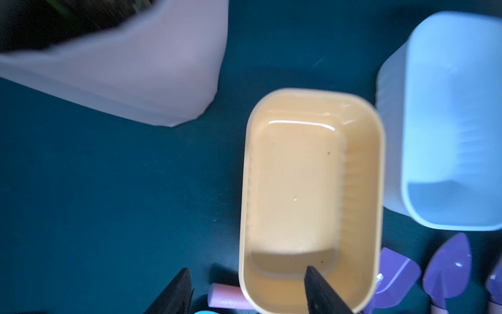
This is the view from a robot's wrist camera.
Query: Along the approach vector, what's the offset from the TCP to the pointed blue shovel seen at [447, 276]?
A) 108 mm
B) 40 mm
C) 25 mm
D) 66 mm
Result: A) 108 mm
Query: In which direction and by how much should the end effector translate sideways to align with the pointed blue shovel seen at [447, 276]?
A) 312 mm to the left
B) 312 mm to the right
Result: B) 312 mm to the right
